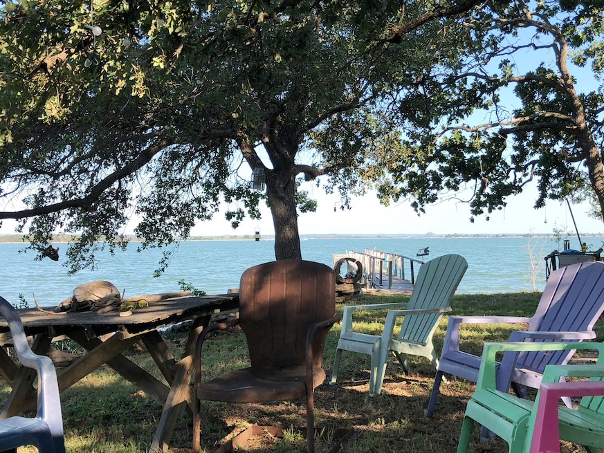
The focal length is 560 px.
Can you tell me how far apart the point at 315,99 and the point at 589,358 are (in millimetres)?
4286

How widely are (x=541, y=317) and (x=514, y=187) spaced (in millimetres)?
9543

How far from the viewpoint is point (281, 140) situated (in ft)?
34.0

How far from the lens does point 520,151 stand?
12.8m

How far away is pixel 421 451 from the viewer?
117 inches

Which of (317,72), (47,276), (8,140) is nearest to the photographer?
(8,140)

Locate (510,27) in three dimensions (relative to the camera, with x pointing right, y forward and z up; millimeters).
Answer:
(3568, 9415, 3412)

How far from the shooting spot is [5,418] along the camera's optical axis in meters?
3.22

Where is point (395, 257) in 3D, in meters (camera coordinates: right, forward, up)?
(2.90, 17.27, -0.97)

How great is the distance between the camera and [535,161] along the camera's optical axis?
1266 centimetres

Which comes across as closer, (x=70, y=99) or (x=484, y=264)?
(x=70, y=99)

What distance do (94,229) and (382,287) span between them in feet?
25.4

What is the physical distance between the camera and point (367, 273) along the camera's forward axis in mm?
16407

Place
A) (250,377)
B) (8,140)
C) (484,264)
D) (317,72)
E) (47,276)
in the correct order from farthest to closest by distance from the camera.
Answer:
(484,264) > (47,276) > (317,72) > (8,140) > (250,377)

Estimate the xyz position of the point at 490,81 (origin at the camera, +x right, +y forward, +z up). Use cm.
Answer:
(416, 1218, 321)

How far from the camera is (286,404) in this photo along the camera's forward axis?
13.3 ft

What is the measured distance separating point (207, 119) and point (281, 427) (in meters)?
5.23

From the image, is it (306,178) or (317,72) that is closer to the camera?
(317,72)

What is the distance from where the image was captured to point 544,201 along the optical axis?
531 inches

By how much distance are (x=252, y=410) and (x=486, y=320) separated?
1.72 meters

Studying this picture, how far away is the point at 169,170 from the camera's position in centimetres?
1041

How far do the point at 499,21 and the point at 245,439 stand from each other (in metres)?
5.35
